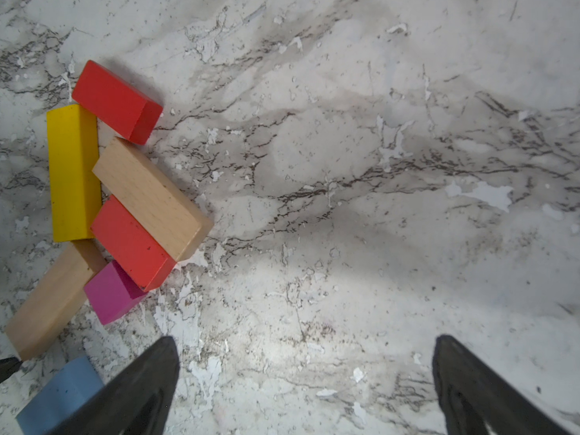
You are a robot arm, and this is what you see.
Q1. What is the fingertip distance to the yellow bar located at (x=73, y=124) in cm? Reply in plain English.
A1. Estimated at 21.6 centimeters.

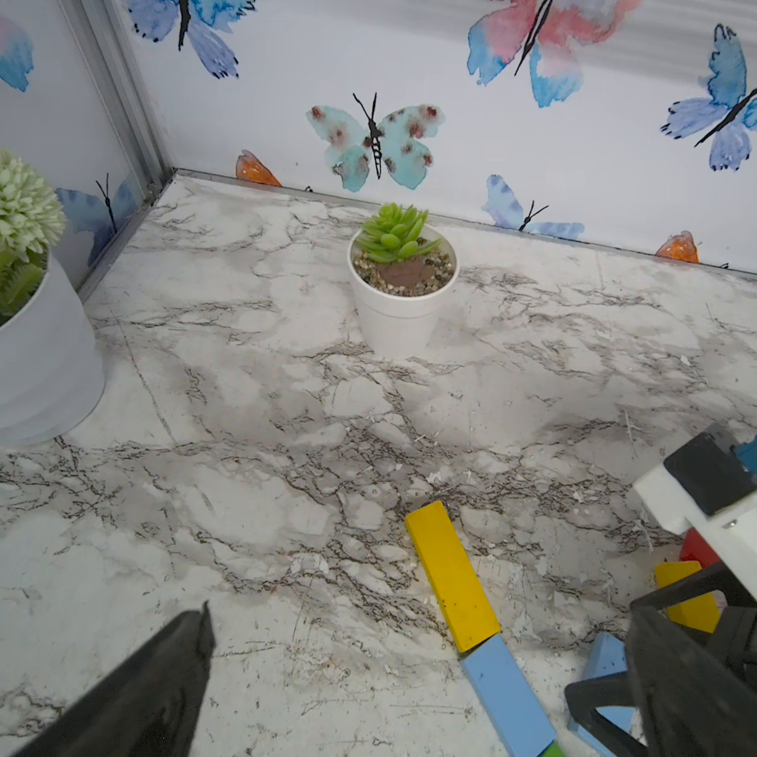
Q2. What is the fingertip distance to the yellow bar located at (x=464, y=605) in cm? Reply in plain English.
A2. Estimated at 21.2 centimeters.

